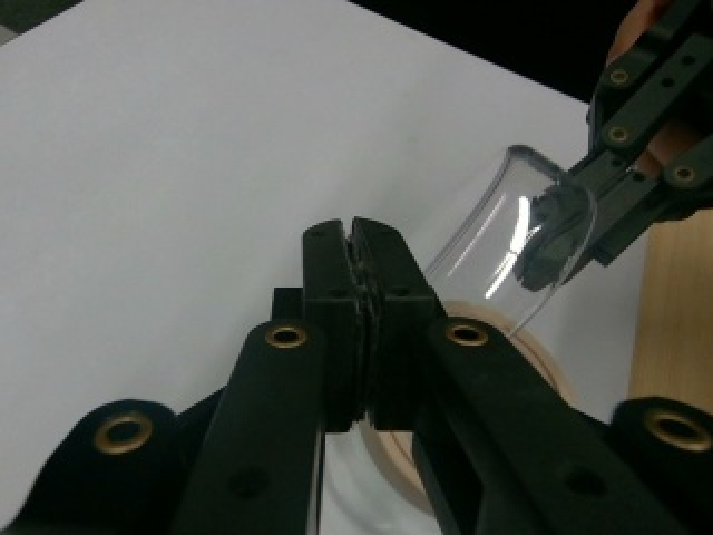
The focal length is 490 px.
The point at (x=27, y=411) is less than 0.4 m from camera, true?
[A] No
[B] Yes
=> B
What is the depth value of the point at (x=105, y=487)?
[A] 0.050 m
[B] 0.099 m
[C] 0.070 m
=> A
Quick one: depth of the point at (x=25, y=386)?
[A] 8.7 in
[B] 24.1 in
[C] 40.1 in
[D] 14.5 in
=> A
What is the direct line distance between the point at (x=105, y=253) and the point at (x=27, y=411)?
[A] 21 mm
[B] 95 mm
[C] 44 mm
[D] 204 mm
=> B
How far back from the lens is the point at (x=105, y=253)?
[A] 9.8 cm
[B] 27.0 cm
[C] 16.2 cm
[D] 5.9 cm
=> B
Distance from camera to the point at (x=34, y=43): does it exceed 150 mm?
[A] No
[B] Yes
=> B
